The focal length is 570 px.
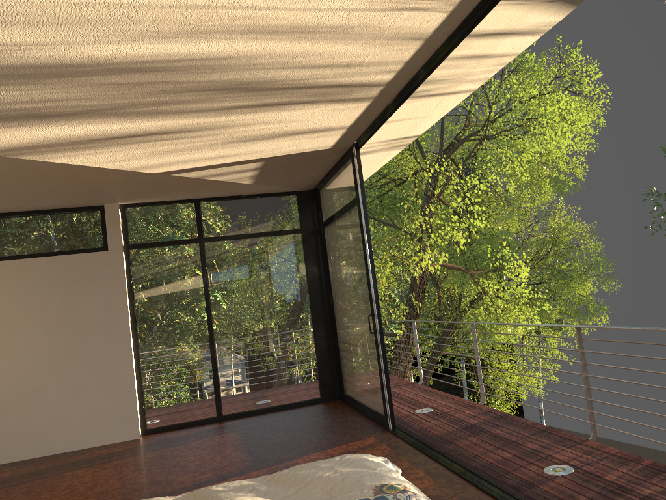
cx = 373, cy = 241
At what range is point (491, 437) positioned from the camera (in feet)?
14.0

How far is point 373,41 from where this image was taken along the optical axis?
2.85 metres

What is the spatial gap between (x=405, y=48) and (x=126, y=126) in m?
1.54

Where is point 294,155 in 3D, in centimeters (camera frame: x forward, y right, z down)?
(484, -66, -72)

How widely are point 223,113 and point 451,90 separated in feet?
5.81

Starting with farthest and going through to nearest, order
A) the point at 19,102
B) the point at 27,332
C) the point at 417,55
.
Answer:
the point at 27,332 > the point at 417,55 > the point at 19,102

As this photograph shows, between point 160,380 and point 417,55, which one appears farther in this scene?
point 160,380

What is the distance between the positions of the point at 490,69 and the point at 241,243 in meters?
3.68

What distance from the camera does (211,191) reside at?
582 cm

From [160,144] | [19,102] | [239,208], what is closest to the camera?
[19,102]

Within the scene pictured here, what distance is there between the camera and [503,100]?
990cm

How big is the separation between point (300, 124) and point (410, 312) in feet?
22.1

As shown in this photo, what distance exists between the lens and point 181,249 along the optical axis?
6.40 metres

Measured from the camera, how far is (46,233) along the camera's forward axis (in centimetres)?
601

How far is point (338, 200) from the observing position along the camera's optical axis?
5803 mm

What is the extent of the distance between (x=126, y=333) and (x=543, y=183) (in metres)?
12.1

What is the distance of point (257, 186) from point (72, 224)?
6.78 feet

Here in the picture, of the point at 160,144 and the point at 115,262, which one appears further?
the point at 115,262

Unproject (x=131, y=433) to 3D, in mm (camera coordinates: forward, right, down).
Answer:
(5937, -2503, 1986)

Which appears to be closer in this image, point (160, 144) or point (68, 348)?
point (160, 144)

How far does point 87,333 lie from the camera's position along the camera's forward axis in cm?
593

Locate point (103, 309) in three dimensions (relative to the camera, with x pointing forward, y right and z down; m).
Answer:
(6.00, -2.82, 0.71)

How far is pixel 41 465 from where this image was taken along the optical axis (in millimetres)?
5297
